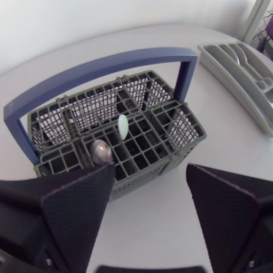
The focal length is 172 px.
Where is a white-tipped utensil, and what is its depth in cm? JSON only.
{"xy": [121, 125], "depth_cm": 18.6}
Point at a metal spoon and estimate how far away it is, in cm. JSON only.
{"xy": [101, 151], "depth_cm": 17.2}
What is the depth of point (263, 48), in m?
1.100
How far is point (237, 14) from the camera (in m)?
0.925
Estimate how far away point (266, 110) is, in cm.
43.9
